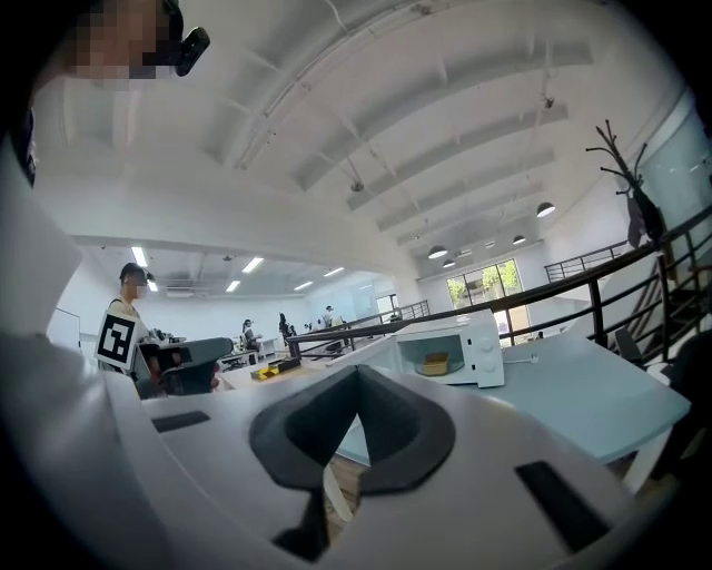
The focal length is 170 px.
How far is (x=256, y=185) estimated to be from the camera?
2.146 meters

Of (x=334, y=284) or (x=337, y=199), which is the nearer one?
(x=337, y=199)

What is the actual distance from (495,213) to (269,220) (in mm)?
6550

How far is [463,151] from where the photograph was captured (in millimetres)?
2481

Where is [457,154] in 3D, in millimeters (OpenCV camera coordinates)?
(1964, -2542, 2546)

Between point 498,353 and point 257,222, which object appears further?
point 257,222

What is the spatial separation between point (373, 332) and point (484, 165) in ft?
14.998

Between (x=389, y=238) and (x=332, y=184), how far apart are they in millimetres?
2978

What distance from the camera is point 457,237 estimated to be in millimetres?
5334

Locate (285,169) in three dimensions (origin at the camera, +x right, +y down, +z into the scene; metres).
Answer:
(-1.265, -1.958, 2.452)

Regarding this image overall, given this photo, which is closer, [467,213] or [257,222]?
[257,222]

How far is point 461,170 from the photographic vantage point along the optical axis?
314.5cm

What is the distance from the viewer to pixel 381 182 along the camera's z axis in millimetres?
3413

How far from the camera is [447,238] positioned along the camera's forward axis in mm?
5506

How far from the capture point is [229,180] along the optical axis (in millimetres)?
1798

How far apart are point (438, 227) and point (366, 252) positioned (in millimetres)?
2700

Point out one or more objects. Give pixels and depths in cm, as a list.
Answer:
- microwave (484, 346): 47.5 cm
- container (435, 363): 70.6 cm

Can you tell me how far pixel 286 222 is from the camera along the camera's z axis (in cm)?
250.4
